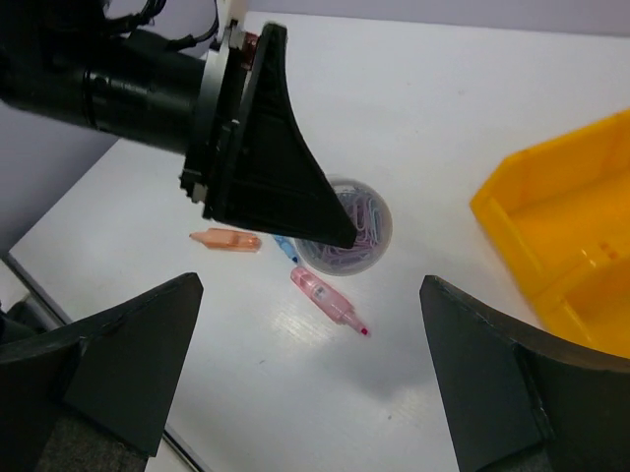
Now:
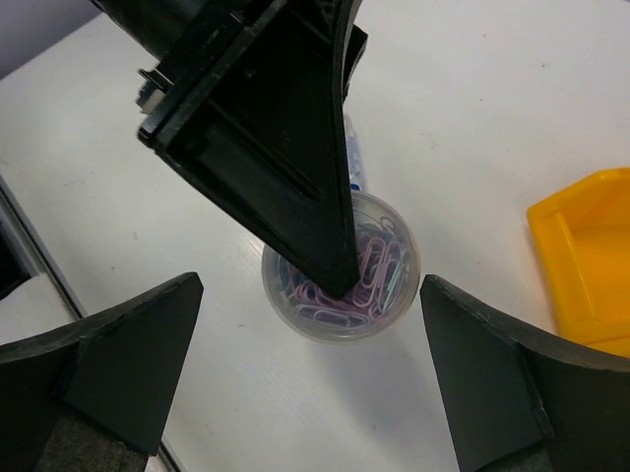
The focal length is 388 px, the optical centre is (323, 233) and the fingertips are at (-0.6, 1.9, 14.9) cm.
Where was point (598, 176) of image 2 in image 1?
[507, 161]
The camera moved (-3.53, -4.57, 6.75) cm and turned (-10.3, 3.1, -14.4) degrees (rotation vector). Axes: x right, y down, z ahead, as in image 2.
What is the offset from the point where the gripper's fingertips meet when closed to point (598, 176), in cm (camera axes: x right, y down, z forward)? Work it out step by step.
Match in image 1: (507, 161)
Lens distortion: small
Corrected for the turn = (507, 161) rotated by (10.3, -3.1, 14.4) degrees = (510, 137)
Parallax in x = 510 - 598 = -88 px
Pixels from centre = 510 - 323 = 187 px
Depth = (focal length * move right - pixels from centre * move ahead) / parallax = (388 * (-3.53) - 187 * 6.75) / (-88) = (-1369.64 - 1262.25) / (-88) = -2631.89 / (-88) = 29.9 cm
Right of the camera ≈ 21.5 cm
Down from the camera ≈ -4.4 cm
Offset = (right, down, depth) - fingertips = (21.5, -4.4, 29.9) - (-0.6, 1.9, 14.9) = (22.1, -6.3, 15.0) cm
If I closed now, would that point be between the fingertips? no
